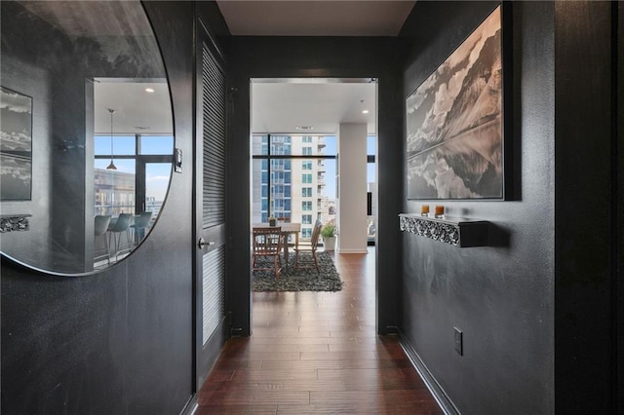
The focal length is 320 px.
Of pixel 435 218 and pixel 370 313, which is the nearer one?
pixel 435 218

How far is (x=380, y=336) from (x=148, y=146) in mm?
2376

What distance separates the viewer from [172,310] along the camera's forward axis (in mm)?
1593

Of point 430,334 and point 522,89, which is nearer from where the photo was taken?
point 522,89

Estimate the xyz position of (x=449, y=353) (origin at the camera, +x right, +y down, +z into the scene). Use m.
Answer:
(0.76, 0.81, 1.79)

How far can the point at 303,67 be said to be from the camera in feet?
9.14

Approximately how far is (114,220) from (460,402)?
1802mm

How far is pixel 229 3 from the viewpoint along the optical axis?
2.32 m

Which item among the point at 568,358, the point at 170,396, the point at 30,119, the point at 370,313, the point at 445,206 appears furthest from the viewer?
the point at 370,313

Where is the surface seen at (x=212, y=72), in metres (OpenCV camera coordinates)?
(-0.72, -0.97, 2.32)

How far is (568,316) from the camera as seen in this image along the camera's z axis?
1043 millimetres

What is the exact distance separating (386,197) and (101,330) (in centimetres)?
226

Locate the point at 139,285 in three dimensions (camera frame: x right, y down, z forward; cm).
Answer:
(-69, 32, 130)

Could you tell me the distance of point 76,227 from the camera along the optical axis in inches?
35.0

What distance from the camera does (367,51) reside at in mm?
2799

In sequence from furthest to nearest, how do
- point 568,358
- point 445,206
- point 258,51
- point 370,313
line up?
point 370,313 > point 258,51 > point 445,206 > point 568,358

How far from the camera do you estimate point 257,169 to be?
8078 millimetres

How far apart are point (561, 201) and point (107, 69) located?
1.50 m

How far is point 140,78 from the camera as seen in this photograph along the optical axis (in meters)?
1.22

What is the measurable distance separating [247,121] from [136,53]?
166 centimetres

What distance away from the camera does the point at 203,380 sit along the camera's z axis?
2.09 meters

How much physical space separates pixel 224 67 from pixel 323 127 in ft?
15.6

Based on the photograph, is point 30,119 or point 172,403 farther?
point 172,403
